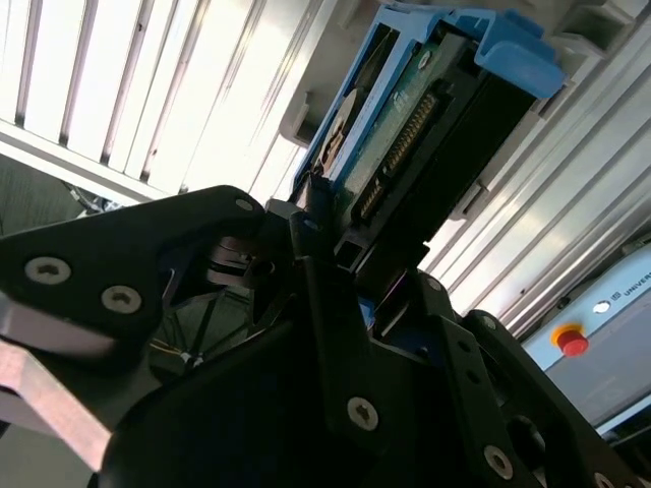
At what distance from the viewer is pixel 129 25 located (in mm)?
335

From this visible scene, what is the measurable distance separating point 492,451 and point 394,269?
0.06 metres

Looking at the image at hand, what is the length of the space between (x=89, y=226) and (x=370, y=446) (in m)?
0.07

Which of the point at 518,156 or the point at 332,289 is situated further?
the point at 518,156

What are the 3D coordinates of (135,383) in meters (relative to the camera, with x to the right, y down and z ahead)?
(-0.031, 0.023, 0.066)

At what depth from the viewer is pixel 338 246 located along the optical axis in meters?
0.12

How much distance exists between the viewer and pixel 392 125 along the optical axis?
12.4 cm

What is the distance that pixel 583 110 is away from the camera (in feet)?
1.21

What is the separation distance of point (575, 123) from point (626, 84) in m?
0.05

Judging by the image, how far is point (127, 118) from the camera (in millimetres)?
377

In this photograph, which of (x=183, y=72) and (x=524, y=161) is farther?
(x=524, y=161)

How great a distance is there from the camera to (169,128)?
15.04 inches

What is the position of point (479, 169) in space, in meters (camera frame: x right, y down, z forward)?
(0.041, -0.019, 0.105)

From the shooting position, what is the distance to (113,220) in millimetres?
82

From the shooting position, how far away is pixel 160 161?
1.309 feet

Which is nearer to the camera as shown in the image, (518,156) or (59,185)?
(518,156)

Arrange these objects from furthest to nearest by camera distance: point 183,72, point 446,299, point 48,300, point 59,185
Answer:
point 59,185
point 183,72
point 446,299
point 48,300

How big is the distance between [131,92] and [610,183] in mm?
475

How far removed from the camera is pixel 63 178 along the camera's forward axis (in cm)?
40.5

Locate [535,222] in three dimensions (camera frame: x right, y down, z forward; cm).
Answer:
(22.7, -2.1, 43.0)

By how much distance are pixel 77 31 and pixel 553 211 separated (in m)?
0.48

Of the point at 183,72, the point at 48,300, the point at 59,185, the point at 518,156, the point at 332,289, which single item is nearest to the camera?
the point at 48,300

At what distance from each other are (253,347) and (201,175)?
0.36 meters
